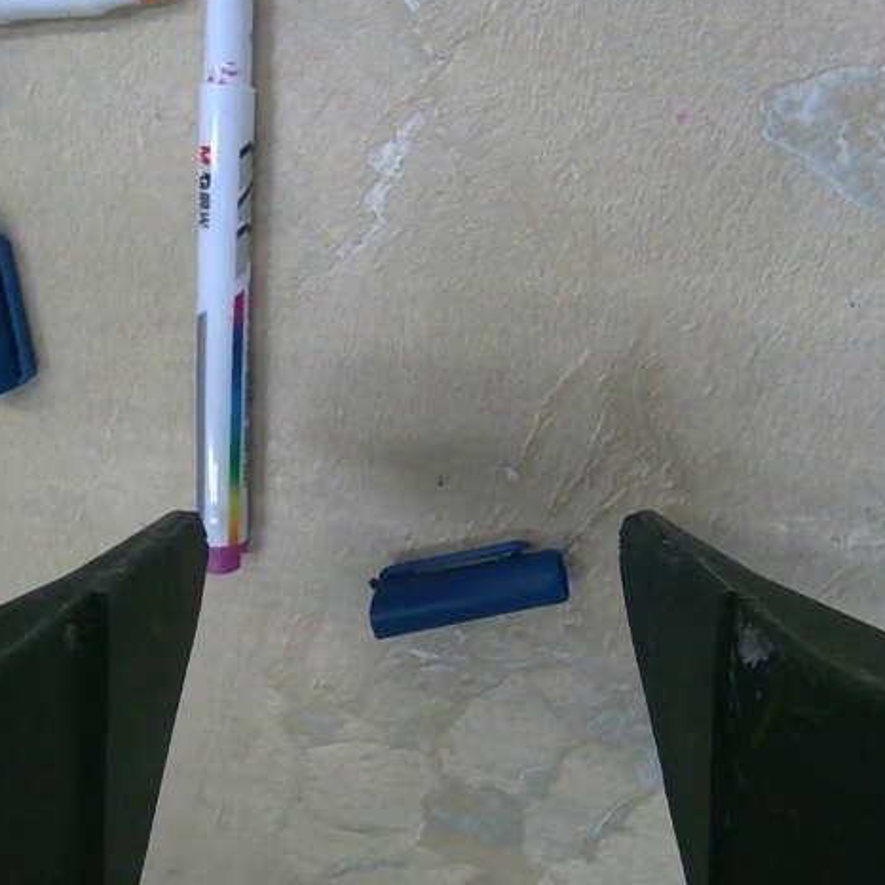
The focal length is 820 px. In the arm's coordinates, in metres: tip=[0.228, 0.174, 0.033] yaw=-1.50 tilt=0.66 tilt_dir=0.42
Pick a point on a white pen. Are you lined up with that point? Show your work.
White pen: at (228, 19)
Going straight down, the gripper lands at: (440, 487)
Offset right in the image ≈ -0.036 m
Offset up in the image ≈ 0.089 m
Image right, in the arm's axes = (cos(yaw), sin(yaw)) = (cos(-1.50), sin(-1.50)) = (0.071, -0.997)
Image up, in the arm's axes = (-sin(yaw), cos(yaw)) = (0.997, 0.071)
Move = offset right × image right + offset up × image up = -0.036 × (0.071, -0.997) + 0.089 × (0.997, 0.071) = (0.086, 0.042) m
Goal = tip + move = (0.228, 0.174) + (0.086, 0.042) = (0.314, 0.216) m
Distance to move = √(0.086² + 0.042²) = 0.096 m
Lined up (within 0.02 m)? 0.096 ≥ 0.02, so no
